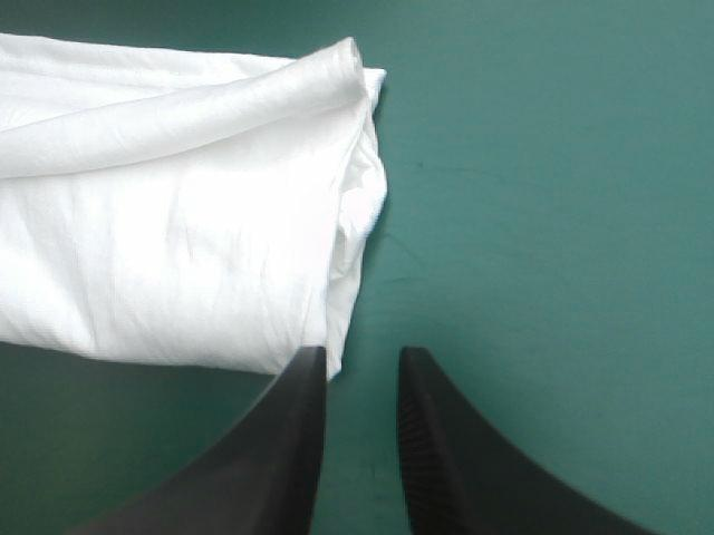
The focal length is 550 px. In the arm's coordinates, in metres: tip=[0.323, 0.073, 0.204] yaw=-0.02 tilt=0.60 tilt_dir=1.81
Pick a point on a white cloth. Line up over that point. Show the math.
White cloth: pixel (192, 195)
Where the gripper would land: (404, 376)
Gap right in the picture: about -0.100 m
Gap up in the picture: about 0.082 m
Picture right, in the arm's axes = (cos(yaw), sin(yaw)) = (cos(-0.02), sin(-0.02)) = (1.000, -0.020)
Picture up, in the arm's axes = (-sin(yaw), cos(yaw)) = (0.020, 1.000)
Move = gap right * picture right + gap up * picture up = -0.100 * (1.000, -0.020) + 0.082 * (0.020, 1.000) = (-0.098, 0.084) m
Goal = tip + move = (0.323, 0.073) + (-0.098, 0.084) = (0.225, 0.157) m
Distance to move = sqrt((-0.098)^2 + 0.084^2) = 0.129 m
Lined up before moving (within 0.02 m)? 0.129 >= 0.02, so no
